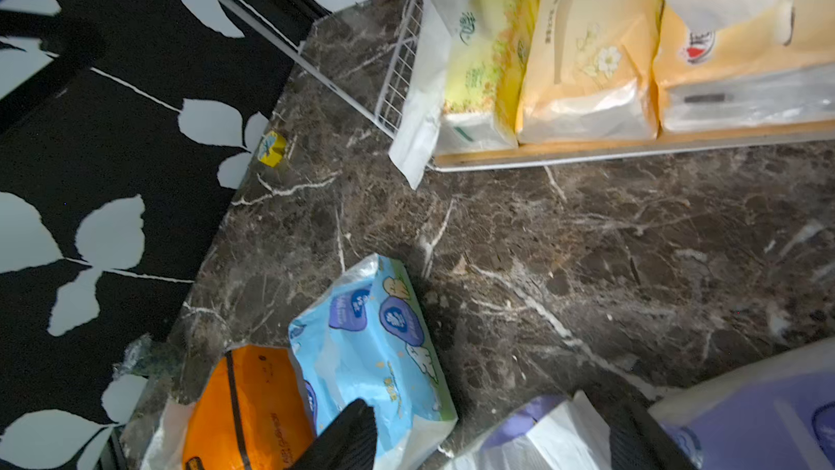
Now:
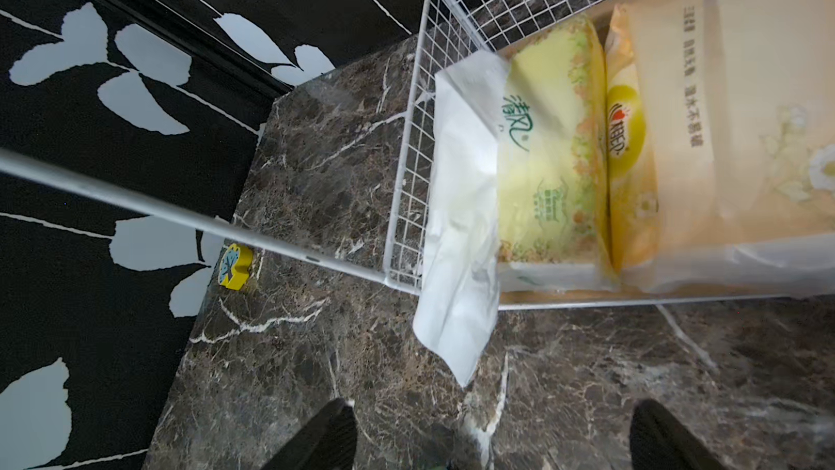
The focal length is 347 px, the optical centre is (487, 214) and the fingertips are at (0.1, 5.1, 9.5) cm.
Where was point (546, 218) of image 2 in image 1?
[471, 86]
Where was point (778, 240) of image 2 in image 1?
[577, 97]
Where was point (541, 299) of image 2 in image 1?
[477, 160]
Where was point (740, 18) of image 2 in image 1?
out of view
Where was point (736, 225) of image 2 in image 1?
[560, 89]
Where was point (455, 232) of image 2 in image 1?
[420, 94]
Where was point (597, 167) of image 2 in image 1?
[509, 61]
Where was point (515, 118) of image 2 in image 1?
[465, 25]
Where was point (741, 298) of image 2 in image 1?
[588, 160]
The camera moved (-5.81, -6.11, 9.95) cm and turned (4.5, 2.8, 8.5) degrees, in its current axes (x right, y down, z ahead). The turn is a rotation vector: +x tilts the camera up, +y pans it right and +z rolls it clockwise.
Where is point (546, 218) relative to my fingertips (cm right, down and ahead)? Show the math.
Same point in image 1: (471, 86)
Lens distortion: small
Without the rotation = (471, 86) rotated by (-4.5, -2.8, -8.5) degrees = (438, 120)
Shift in x = 438 − 546 = -108 px
Pixels from centre = 438 − 487 = -49 px
Depth = (focal length × move right − pixels from centre × move ahead) ÷ shift = (347 × (-5.81) − (-49) × 9.95) ÷ (-108) = (-2016.07 − (-487.55)) ÷ (-108) = -1528.52 ÷ (-108) = 14.2 cm
Right of the camera = (x − centre x) × depth ÷ focal length = (546 − 487) × 14.2 ÷ 347 = 2.4 cm
Down from the camera = (y − centre y) × depth ÷ focal length = (218 − 214) × 14.2 ÷ 347 = 0.2 cm
Offset = (right, down, depth) − fingertips = (2.4, 0.2, 14.2) − (0.1, 5.1, 9.5) = (2.3, -4.9, 4.7) cm
Between the fingers? no
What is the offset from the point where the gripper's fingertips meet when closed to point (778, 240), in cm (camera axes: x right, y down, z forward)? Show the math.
Same point in image 1: (577, 97)
Lens distortion: small
Without the rotation = (577, 97) rotated by (-4.5, -2.8, -8.5) degrees = (542, 117)
Shift in x = 542 − 778 = -236 px
Pixels from centre = 542 − 487 = 55 px
Depth = (focal length × move right − pixels from centre × move ahead) ÷ shift = (347 × (-5.81) − 55 × 9.95) ÷ (-236) = (-2016.07 − 547.25) ÷ (-236) = -2563.32 ÷ (-236) = 10.9 cm
Right of the camera = (x − centre x) × depth ÷ focal length = (778 − 487) × 10.9 ÷ 347 = 9.1 cm
Down from the camera = (y − centre y) × depth ÷ focal length = (240 − 214) × 10.9 ÷ 347 = 0.8 cm
Offset = (right, down, depth) − fingertips = (9.1, 0.8, 10.9) − (0.1, 5.1, 9.5) = (9.0, -4.3, 1.4) cm
Between the fingers? no
